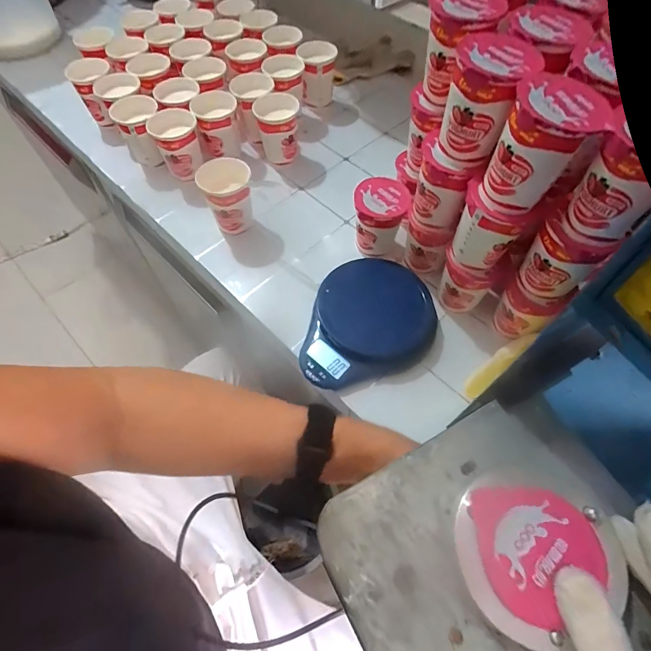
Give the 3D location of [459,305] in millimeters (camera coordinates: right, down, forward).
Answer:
(162, -24, 484)

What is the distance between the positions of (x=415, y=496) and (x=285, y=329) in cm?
27.8

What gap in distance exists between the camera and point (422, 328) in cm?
46.0

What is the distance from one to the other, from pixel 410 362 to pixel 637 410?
246 mm

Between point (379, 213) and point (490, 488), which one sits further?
point (379, 213)

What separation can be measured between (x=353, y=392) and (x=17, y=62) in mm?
995

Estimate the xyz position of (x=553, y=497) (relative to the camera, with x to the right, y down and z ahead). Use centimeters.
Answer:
(14.6, 11.0, 25.5)

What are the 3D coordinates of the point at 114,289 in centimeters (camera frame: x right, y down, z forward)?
(-92.1, -15.6, 174.3)

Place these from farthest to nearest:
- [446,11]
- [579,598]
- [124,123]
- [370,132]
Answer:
[370,132], [124,123], [446,11], [579,598]

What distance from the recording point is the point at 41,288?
65.38 inches

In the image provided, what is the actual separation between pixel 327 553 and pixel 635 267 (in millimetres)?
240

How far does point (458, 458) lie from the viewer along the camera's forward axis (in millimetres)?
289

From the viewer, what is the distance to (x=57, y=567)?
0.648 feet

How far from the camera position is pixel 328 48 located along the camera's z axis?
0.645m

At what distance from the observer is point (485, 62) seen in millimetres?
322

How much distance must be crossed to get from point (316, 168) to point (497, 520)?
550mm

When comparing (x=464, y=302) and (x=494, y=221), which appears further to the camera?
(x=464, y=302)

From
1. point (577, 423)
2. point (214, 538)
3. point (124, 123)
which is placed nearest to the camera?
point (577, 423)

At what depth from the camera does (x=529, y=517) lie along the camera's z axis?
24.8cm

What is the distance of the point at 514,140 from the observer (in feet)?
1.000

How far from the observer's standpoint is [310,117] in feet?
2.377

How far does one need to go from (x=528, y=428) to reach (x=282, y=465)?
0.635 ft
